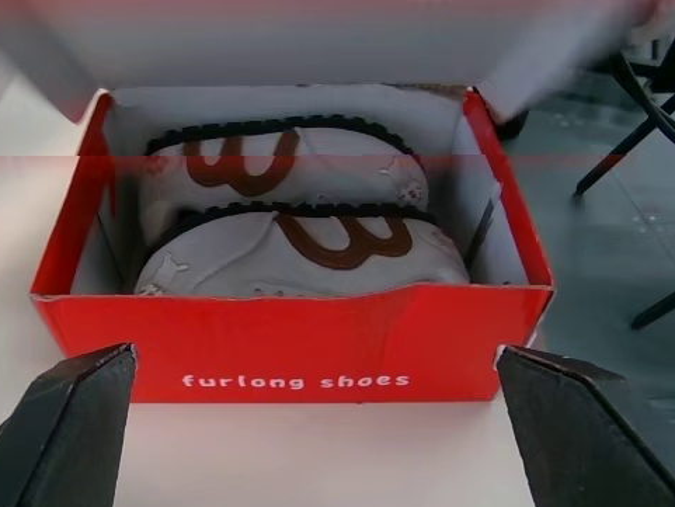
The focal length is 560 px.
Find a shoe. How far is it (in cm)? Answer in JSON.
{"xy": [239, 250], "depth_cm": 24.5}
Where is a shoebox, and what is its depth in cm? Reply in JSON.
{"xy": [286, 356], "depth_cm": 22.0}
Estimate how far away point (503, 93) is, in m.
0.26
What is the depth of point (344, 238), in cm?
25.2
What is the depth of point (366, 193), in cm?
26.9
